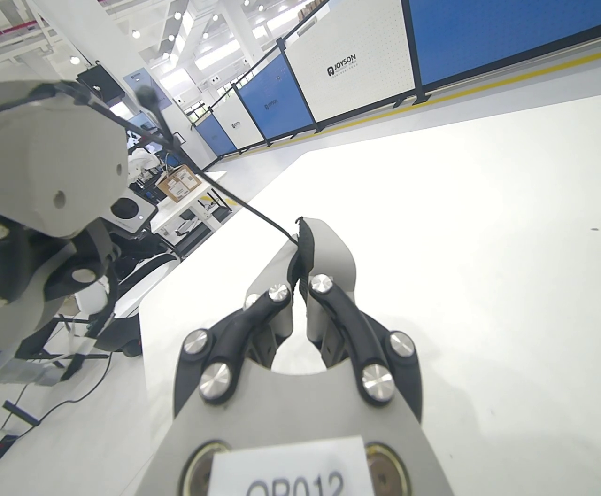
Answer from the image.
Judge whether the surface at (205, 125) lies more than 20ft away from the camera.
no
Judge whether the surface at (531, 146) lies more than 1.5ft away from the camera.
no
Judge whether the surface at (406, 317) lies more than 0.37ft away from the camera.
yes
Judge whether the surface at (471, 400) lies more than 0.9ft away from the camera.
no
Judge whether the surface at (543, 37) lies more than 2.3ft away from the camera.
yes
